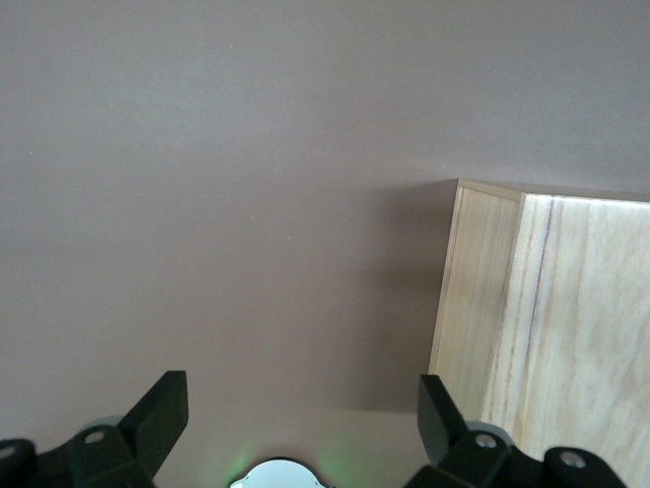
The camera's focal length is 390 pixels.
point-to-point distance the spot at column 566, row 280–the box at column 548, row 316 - 43 millimetres
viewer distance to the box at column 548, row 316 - 421 millimetres
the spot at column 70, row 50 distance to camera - 555 millimetres
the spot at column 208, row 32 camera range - 549 millimetres
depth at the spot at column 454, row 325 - 574 millimetres
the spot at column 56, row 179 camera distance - 599 millimetres
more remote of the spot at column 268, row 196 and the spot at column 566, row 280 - the spot at column 268, row 196
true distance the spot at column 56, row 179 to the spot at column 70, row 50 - 188 millimetres
